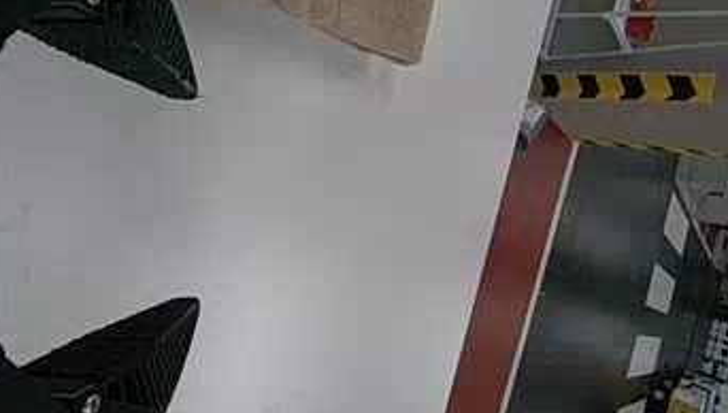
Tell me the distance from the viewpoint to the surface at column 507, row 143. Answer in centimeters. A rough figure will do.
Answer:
62
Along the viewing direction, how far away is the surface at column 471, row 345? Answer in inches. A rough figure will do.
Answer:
96
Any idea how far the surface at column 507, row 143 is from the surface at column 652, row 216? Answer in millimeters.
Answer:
5485
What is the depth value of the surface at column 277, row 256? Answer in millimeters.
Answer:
377
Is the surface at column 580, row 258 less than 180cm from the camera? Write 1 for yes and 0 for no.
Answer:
0
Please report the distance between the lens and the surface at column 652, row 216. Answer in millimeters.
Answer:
5157
